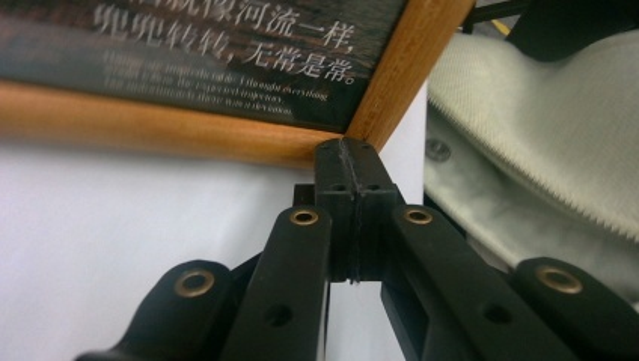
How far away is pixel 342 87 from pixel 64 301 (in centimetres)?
10.1

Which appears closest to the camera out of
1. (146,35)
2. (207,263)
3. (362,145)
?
(207,263)

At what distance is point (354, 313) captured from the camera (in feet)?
0.370

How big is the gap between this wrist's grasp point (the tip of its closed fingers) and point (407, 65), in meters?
0.042

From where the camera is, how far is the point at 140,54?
8.9 centimetres

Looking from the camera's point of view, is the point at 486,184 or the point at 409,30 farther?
the point at 486,184

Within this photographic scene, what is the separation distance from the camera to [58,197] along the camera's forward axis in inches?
3.88

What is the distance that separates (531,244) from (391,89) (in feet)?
0.401

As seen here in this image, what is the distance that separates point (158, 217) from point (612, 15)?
0.369 metres

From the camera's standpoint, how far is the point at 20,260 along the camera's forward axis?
0.089 m

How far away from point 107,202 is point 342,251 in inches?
3.00

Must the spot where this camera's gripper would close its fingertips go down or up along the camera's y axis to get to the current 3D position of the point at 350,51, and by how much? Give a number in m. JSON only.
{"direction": "up", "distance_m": 0.033}

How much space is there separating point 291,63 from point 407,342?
0.079 m

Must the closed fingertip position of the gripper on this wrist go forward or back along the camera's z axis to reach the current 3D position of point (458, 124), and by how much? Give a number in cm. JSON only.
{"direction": "forward", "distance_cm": 6.4}

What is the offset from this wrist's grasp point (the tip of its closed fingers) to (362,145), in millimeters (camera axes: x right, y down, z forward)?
(10, -7, 2)

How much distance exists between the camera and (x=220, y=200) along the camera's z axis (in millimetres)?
116

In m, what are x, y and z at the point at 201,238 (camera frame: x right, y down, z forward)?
(-0.040, 0.019, 0.109)

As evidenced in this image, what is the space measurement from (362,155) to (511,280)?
0.172 feet

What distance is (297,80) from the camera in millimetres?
99

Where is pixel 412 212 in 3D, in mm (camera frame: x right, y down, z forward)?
(22, 8, 77)

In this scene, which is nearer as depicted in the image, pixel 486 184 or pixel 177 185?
pixel 177 185

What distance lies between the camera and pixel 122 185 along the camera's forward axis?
10.6 centimetres

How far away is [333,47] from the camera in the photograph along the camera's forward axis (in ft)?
0.308

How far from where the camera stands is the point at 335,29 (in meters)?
0.091

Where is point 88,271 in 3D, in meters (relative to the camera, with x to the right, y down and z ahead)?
(-0.067, 0.026, 0.094)

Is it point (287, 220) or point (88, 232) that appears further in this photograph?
point (88, 232)

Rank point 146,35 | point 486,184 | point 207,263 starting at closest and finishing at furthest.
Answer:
1. point 207,263
2. point 146,35
3. point 486,184
